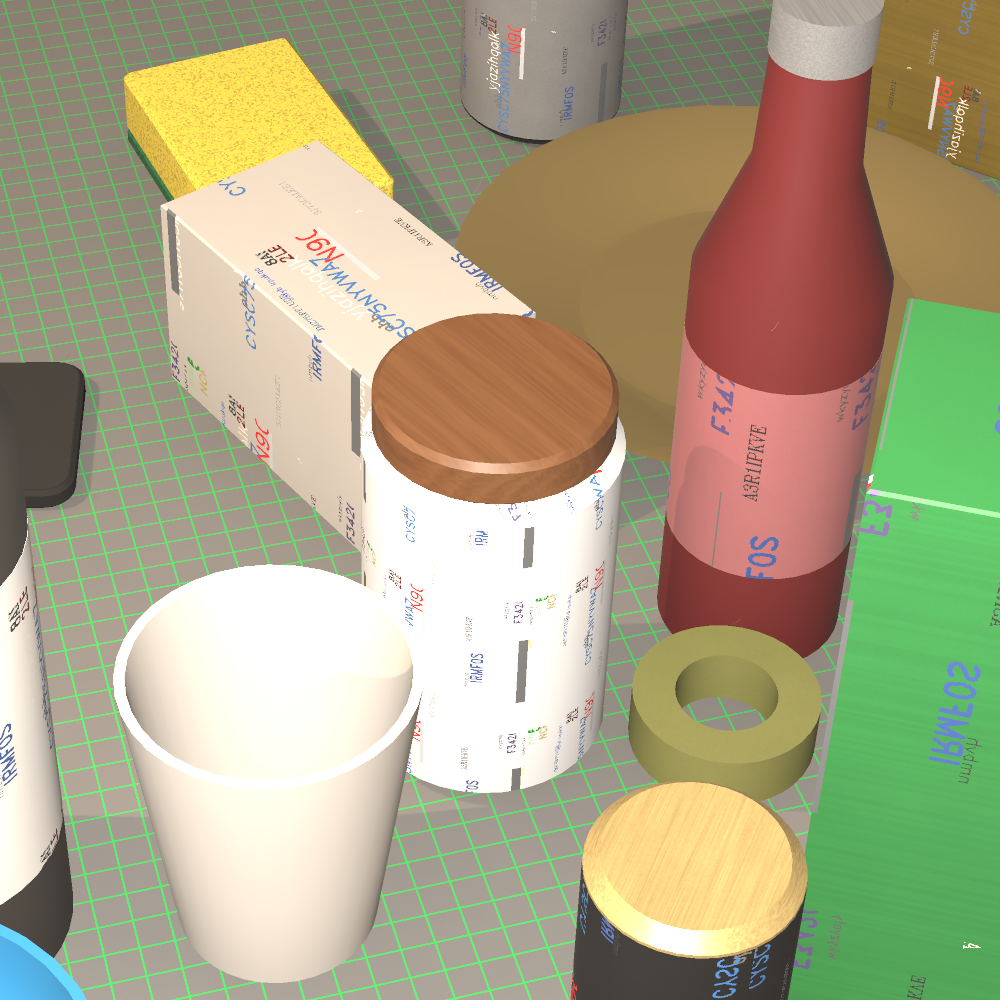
Q1. Estimate, in the real 3D scene, the distance from the bottle @ (782,349) to the jar @ (496,540).
(A) 195 mm (B) 104 mm (C) 363 mm
A1. (B)

Q2. What's the depth to point (404,805)?
(A) 797 mm (B) 414 mm (C) 215 mm
A2. (A)

Q3. What's the depth of the cup @ (272,714) in this frame?
(A) 760 mm (B) 1278 mm
A3. (A)

Q4. How much distance lies between point (257,113) and the cup @ (272,714), point to point?
(A) 507 mm (B) 331 mm (C) 777 mm
A4. (B)

